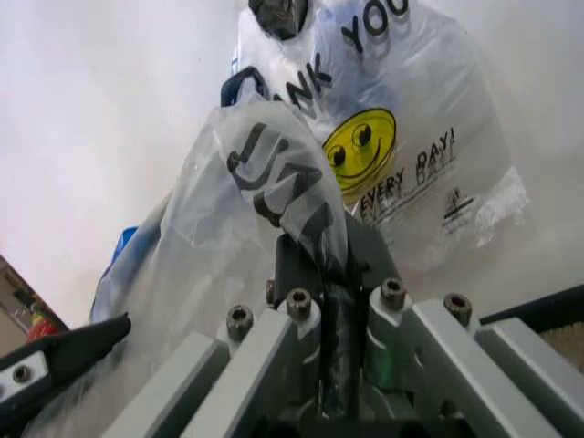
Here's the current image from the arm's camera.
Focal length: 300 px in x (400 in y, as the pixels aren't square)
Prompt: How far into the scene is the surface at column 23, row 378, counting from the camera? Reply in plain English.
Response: Relative to the camera, the surface at column 23, row 378 sits at a depth of 13.1 centimetres.

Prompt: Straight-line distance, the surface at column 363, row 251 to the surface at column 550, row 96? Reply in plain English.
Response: Going straight from the surface at column 363, row 251 to the surface at column 550, row 96 covers 38.3 centimetres.

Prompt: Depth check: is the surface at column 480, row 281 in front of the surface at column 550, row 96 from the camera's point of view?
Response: no

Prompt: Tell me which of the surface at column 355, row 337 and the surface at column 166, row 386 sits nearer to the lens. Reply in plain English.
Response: The nearer to the camera, of the surface at column 355, row 337 and the surface at column 166, row 386, is the surface at column 166, row 386.

